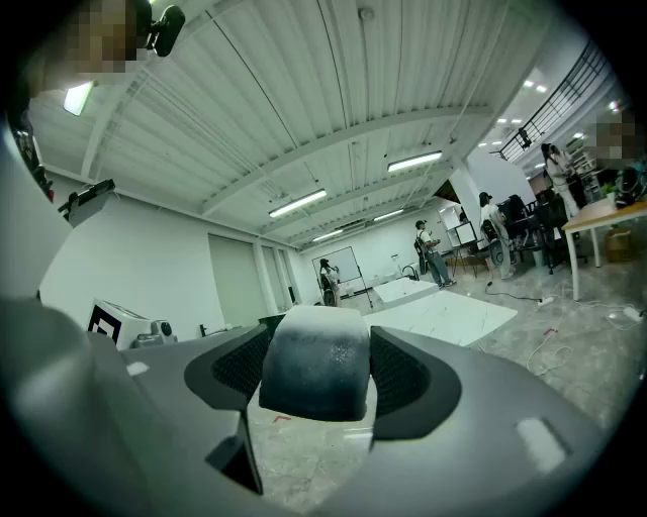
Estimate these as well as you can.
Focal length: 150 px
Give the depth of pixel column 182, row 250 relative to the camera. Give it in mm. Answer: 1964mm
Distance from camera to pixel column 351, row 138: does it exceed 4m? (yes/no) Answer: no
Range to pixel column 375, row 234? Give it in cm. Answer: 458.3cm
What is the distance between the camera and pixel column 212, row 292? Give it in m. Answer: 2.367m
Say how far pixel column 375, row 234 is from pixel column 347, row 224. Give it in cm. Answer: 93.8cm
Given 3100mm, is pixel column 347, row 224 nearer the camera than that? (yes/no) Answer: no
